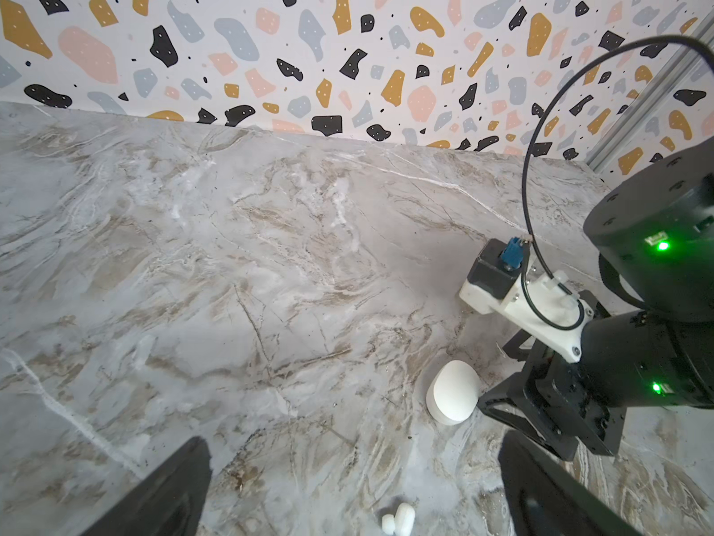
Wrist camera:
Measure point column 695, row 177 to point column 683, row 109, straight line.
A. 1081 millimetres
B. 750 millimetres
B. 750 millimetres
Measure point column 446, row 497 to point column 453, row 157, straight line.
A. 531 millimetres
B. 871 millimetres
A. 531 millimetres
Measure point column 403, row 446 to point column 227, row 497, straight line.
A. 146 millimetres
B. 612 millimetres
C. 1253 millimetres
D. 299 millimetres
A. 146 millimetres
